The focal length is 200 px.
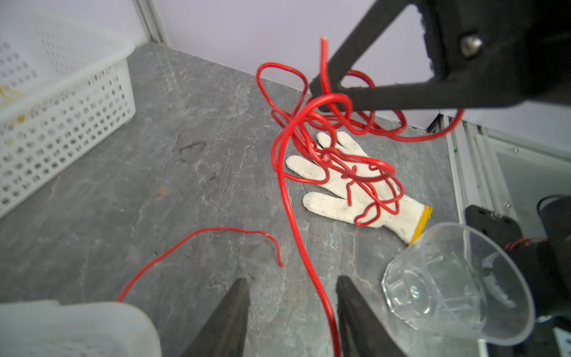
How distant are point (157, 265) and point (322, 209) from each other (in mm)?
204

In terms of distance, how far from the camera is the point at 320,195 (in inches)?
11.21

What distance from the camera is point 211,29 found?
1.586ft

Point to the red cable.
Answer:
[327, 98]

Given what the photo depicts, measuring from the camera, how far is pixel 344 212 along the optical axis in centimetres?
26.9

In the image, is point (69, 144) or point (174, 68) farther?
point (174, 68)

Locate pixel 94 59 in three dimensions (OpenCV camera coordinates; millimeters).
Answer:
(-307, -171, 314)

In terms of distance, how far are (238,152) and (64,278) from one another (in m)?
0.233

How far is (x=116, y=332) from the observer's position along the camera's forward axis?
0.107 metres

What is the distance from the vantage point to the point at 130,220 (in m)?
0.245

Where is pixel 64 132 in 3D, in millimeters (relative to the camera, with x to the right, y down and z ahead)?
(-274, -49, 244)

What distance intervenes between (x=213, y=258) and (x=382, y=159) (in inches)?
11.60

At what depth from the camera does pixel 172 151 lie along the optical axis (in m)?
0.309

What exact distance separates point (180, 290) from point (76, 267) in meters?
0.114

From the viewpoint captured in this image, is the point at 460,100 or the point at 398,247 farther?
the point at 398,247

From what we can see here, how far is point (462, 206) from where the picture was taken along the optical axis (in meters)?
0.308

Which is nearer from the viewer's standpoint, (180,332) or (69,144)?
(180,332)

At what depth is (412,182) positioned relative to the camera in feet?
1.058
